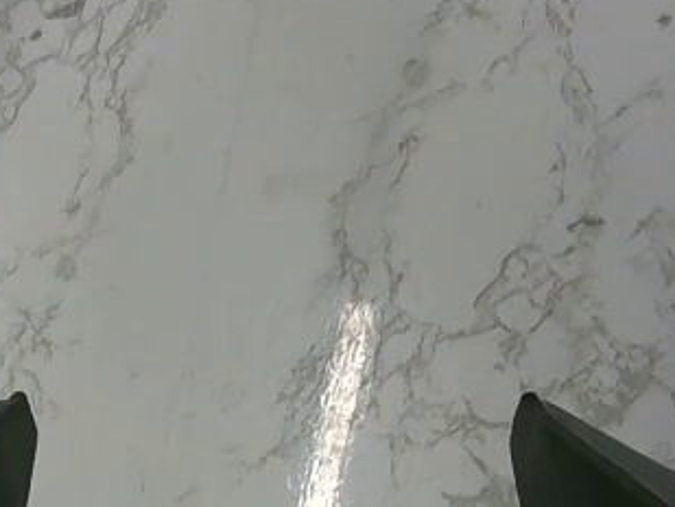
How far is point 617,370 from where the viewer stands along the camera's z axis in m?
0.323

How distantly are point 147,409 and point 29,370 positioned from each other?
0.073m

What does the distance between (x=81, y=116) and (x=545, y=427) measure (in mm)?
348

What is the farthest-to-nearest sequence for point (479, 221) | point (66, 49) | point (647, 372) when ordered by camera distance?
point (66, 49)
point (479, 221)
point (647, 372)

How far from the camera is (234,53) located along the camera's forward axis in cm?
39.9

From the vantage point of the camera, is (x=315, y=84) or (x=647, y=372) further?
(x=315, y=84)

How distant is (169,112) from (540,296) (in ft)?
0.634

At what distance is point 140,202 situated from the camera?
40.7cm

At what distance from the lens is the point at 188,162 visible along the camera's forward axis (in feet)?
1.314

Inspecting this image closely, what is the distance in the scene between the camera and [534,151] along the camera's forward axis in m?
0.345

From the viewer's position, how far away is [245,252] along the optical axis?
0.384m

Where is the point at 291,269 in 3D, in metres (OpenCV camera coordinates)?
(-0.021, 0.007, 0.375)

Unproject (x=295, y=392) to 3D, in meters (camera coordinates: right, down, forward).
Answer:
(-0.018, 0.060, 0.367)

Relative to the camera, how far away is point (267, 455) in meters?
0.367

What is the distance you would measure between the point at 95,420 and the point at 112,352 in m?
0.034

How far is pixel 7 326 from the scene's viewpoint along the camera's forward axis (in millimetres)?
427

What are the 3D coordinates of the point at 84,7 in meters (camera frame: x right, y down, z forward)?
(-0.130, -0.125, 0.435)

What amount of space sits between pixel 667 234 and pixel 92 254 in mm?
258

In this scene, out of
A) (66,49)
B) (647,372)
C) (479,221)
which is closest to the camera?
(647,372)

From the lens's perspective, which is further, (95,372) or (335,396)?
(95,372)

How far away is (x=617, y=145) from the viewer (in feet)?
1.097

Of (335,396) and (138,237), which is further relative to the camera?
(138,237)

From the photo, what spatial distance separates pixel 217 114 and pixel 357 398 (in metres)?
0.147
